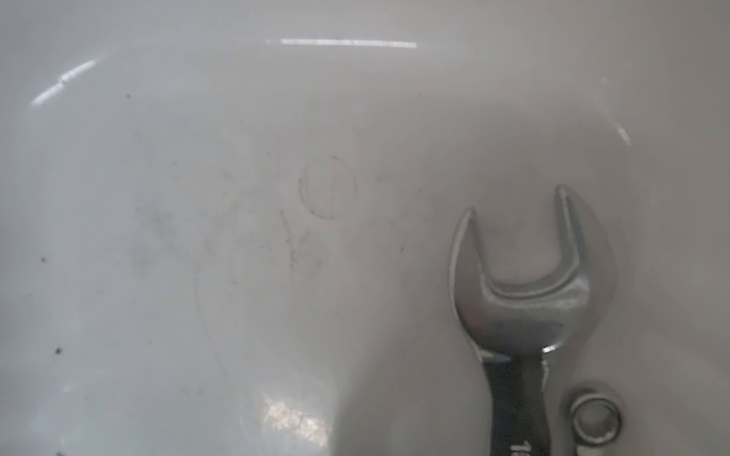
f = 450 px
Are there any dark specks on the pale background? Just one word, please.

Yes

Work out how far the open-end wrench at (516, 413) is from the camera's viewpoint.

9.0 centimetres

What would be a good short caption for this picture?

Metal tools on a scuffed white surface

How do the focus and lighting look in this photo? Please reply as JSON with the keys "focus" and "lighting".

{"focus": "slightly soft", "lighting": "dim, with a few bright reflections"}

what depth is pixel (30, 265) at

10.6 centimetres

